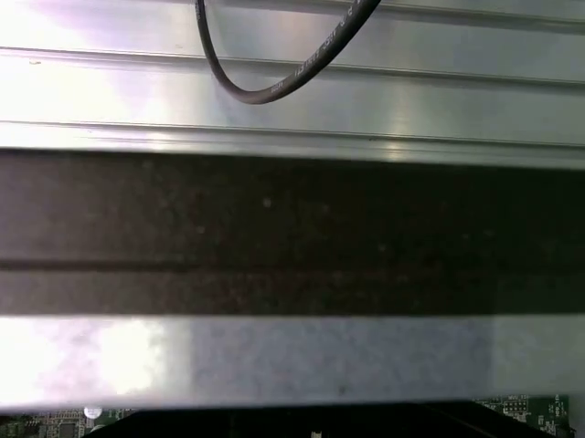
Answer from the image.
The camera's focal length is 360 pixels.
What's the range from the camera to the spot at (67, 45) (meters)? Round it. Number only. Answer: 0.20
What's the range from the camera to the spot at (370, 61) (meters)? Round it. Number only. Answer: 0.23
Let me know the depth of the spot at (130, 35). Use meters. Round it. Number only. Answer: 0.21
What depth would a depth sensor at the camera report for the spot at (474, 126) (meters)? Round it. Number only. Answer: 0.24
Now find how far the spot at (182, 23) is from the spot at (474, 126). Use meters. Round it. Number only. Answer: 0.19
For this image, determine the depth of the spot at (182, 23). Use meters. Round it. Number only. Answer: 0.21
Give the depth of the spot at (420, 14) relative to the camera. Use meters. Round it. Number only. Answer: 0.23
